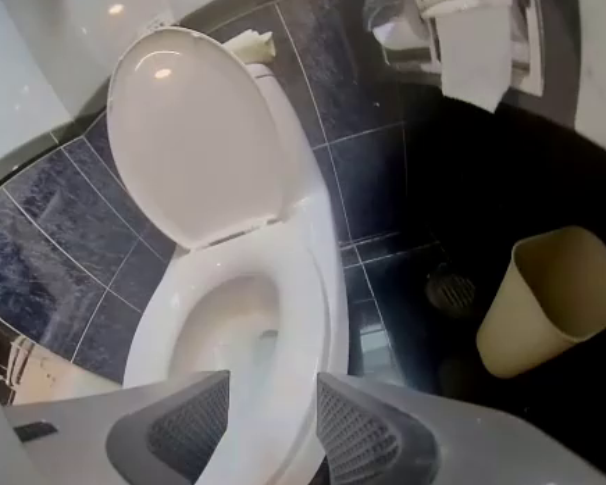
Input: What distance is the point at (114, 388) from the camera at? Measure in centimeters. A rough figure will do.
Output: 35 centimeters
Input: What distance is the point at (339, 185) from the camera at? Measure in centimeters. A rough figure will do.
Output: 69 centimeters
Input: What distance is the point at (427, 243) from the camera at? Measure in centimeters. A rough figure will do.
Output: 75 centimeters
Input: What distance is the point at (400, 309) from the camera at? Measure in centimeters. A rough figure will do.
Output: 61 centimeters
